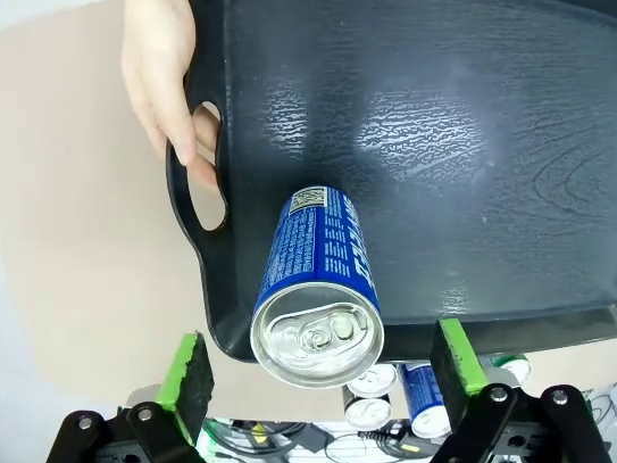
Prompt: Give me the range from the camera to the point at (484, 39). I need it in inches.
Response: about 11.3 in

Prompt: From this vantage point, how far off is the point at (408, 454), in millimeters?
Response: about 794 mm

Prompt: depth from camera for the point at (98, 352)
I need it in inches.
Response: about 21.8 in

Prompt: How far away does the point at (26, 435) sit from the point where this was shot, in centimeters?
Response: about 159.8 cm

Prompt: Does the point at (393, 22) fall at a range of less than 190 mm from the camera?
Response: no

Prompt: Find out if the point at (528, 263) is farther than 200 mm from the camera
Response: yes

